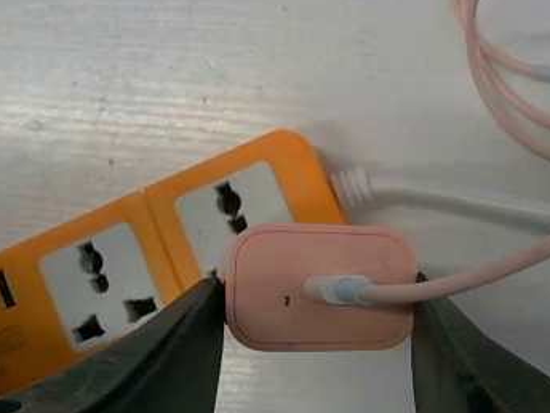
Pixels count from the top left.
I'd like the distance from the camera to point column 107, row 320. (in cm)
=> 21.0
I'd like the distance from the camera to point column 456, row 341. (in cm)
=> 10.1
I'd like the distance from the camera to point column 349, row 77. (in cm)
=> 22.9
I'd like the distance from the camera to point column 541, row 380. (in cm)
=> 8.5
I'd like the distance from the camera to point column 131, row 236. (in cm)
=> 20.9
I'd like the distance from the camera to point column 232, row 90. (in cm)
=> 23.6
